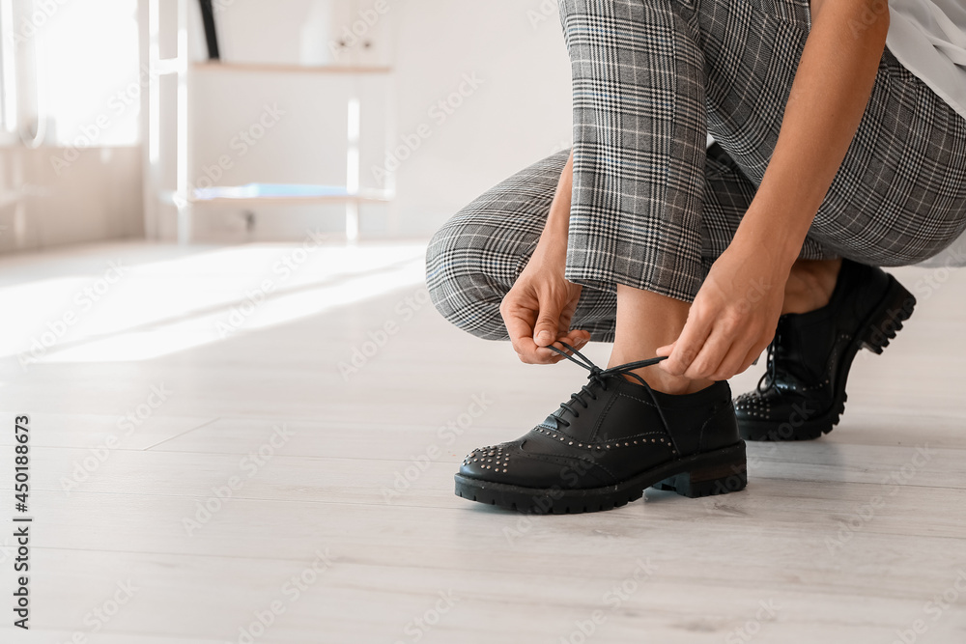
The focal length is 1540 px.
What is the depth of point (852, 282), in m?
1.631
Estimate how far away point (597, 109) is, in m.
1.328
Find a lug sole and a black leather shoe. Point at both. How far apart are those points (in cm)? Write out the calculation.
Lug sole: pixel (624, 492), depth ≈ 134.9 cm
Black leather shoe: pixel (612, 448), depth ≈ 134.3 cm
Difference in the image plane ≈ 4.1 cm
Depth difference = 134.9 − 134.3 = 0.6 cm
Total distance = √(difference in the image plane² + depth difference²) = √(4.1² + 0.6²) = 4.1 cm
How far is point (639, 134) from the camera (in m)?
1.310
